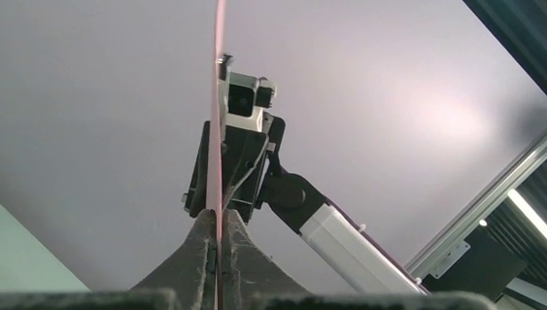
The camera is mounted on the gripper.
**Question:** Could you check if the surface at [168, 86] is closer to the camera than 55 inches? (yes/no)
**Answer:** yes

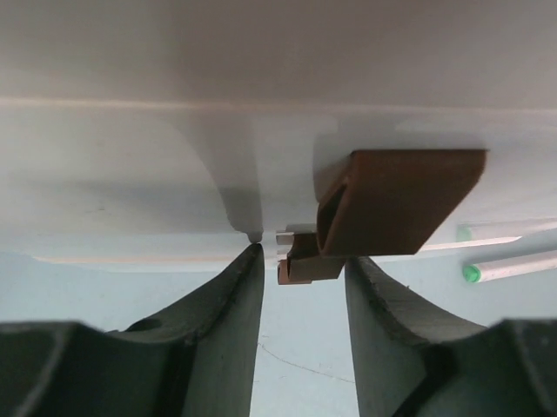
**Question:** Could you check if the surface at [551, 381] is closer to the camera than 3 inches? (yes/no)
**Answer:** yes

